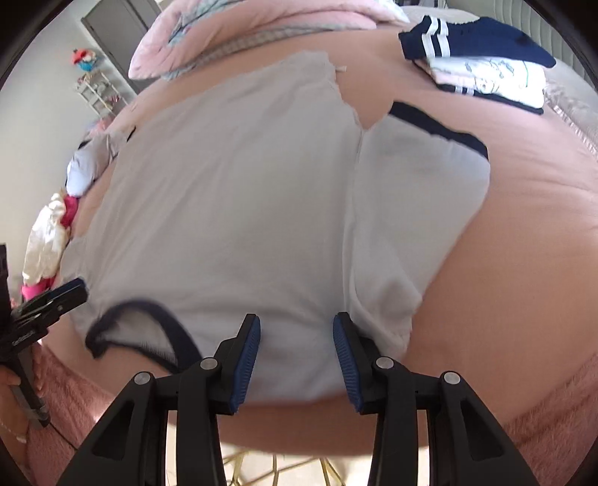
How much farther the spot at pixel <190, 129> is than the spot at pixel <417, 353> from the camera: 14 cm.
The spot at pixel <249, 214> sits 14 cm from the camera.
The range from the camera to the spot at pixel <129, 372> is 14 cm.
As for the spot at pixel <267, 144> and the spot at pixel <441, 189>, the farther away is the spot at pixel <267, 144>.
The range from the camera to the spot at pixel <260, 192> is 15 cm.
The spot at pixel <260, 192> and the spot at pixel <190, 129> sit about 19 cm from each other.
